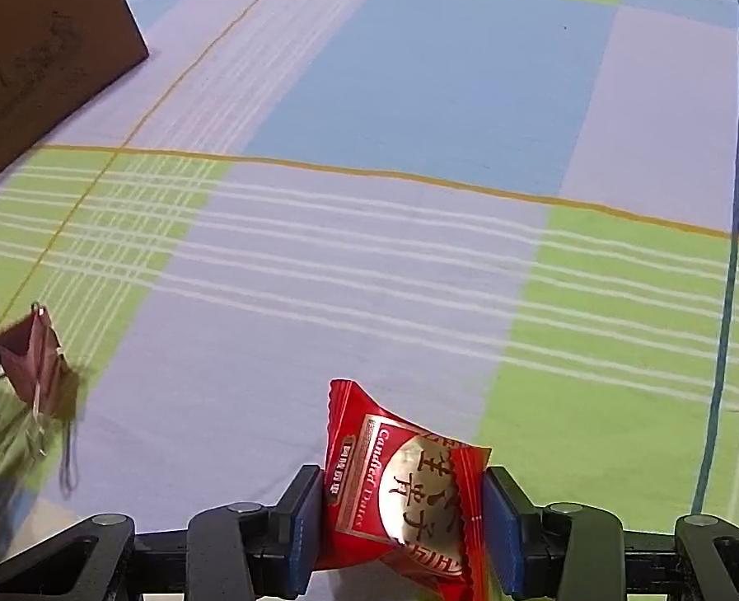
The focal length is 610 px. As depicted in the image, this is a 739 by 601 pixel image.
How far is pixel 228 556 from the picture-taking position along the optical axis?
0.269 ft

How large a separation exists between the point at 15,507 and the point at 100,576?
0.578 ft

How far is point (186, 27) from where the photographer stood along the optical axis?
0.369 m

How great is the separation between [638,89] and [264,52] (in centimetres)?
20.6

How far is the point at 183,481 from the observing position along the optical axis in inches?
7.90

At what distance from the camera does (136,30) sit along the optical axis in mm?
338

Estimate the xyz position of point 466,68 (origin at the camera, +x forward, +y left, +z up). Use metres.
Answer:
(0.295, -0.048, 0.119)

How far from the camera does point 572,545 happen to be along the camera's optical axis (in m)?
0.083

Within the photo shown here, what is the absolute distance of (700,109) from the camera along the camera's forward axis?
25.9 cm

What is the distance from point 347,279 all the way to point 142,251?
98 mm

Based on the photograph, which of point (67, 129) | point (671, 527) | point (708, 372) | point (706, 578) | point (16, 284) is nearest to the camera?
point (706, 578)

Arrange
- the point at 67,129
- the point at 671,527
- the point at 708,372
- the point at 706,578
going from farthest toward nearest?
the point at 67,129, the point at 708,372, the point at 671,527, the point at 706,578

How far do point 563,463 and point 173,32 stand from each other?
13.89 inches

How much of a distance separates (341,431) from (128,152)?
230 millimetres

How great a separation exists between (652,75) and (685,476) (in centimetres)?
20.5

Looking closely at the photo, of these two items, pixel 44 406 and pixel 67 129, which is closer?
pixel 44 406

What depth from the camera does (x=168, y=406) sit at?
0.218 m

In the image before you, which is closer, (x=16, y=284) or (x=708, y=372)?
(x=708, y=372)

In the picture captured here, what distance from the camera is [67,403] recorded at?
226 mm

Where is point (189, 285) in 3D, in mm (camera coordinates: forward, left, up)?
(247, 74, 7)

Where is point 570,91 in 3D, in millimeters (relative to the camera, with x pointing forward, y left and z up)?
(275, -96, 102)

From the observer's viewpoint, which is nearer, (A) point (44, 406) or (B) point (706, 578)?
(B) point (706, 578)

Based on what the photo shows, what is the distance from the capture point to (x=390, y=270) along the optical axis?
9.23 inches
